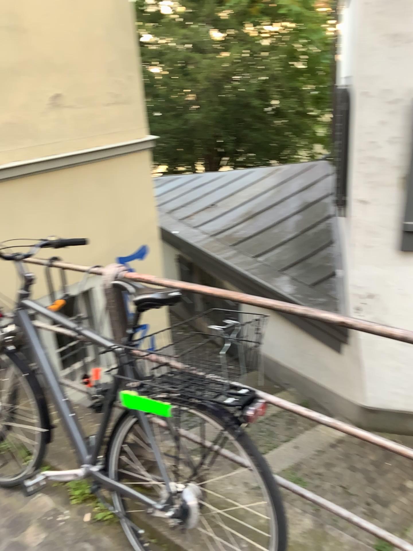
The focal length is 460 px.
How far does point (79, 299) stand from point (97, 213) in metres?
0.87

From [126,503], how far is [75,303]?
10.0ft

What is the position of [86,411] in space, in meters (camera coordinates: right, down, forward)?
(-0.64, 0.73, 2.41)

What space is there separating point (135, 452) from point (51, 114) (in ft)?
10.1

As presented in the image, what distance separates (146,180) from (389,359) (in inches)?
117

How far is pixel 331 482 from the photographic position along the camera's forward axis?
4086 mm

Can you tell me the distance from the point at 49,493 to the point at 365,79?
3402mm

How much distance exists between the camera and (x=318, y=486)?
404cm

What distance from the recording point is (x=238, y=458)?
199 centimetres

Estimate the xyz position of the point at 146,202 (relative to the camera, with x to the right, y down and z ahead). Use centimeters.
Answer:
(-65, -76, 482)

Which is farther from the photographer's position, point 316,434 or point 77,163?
point 316,434

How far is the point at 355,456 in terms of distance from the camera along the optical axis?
13.9 feet

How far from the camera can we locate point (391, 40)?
3320 millimetres

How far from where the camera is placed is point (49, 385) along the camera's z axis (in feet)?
6.02

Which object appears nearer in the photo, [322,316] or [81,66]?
[322,316]

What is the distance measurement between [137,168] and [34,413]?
114 inches

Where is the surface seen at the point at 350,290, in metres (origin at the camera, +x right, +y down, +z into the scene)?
(1.31, 0.15, 4.18)

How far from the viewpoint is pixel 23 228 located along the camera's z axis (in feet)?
12.6

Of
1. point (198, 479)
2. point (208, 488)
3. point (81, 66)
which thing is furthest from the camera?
point (81, 66)

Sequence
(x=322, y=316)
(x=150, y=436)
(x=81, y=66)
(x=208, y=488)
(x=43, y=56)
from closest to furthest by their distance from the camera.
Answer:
(x=322, y=316), (x=150, y=436), (x=208, y=488), (x=43, y=56), (x=81, y=66)

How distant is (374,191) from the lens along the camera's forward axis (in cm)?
371

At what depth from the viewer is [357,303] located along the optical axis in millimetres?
4172

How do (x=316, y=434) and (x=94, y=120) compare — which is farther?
(x=316, y=434)
